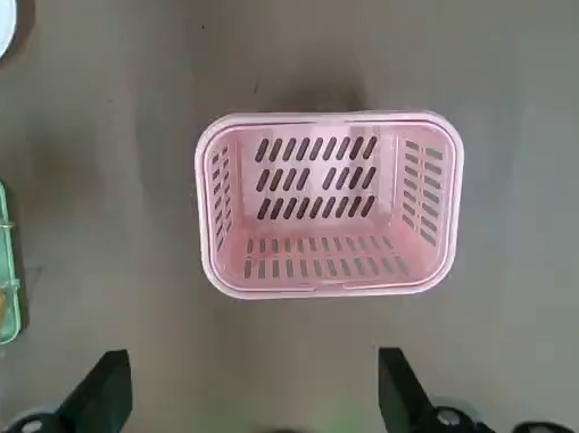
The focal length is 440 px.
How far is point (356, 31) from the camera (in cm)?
55.6
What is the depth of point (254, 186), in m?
0.609
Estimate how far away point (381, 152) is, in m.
0.600
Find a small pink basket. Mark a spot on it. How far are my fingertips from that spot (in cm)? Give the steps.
Where the fingertips would meet: pixel (258, 352), depth: about 15.6 cm
Small pink basket: pixel (320, 205), depth: about 61.7 cm
Forward = object depth - fingertip depth = 61.7 - 15.6 = 46.1 cm
Right of the fingertips: about 6.1 cm
Down from the fingertips: about -4.6 cm
Distance = sqrt(forward^2 + right^2 + down^2) = sqrt(46.1^2 + 6.1^2 + (-4.6)^2) = 46.7 cm
